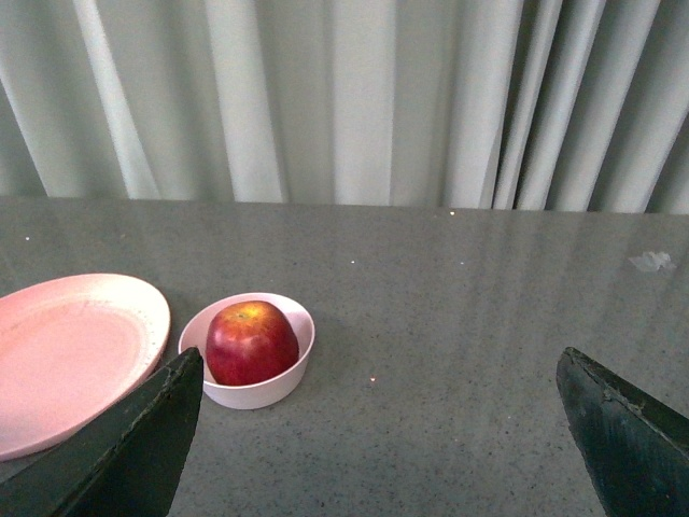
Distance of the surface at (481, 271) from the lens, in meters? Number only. 0.561
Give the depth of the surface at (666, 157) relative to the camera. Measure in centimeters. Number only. 62.7
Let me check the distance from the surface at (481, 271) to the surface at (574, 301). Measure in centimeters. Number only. 11.3
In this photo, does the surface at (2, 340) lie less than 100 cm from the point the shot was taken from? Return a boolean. true
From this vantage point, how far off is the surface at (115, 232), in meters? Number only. 0.656
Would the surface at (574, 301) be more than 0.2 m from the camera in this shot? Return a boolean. true
